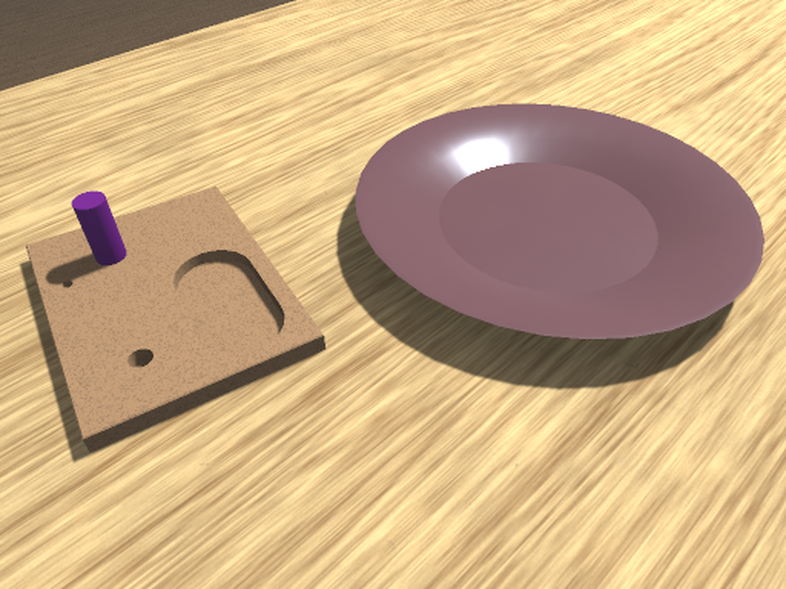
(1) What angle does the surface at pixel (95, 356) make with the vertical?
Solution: 90 degrees
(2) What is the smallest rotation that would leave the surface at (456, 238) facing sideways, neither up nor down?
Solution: 89 degrees
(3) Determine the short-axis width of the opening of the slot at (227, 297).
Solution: 0.03 m
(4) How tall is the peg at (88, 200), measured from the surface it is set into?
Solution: 0.03 m
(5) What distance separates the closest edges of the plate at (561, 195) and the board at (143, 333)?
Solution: 0.04 m
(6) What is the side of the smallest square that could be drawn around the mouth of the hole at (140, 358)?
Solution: 0.01 m
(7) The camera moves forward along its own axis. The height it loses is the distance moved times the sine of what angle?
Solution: 43 degrees
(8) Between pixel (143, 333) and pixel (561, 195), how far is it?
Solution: 0.20 m
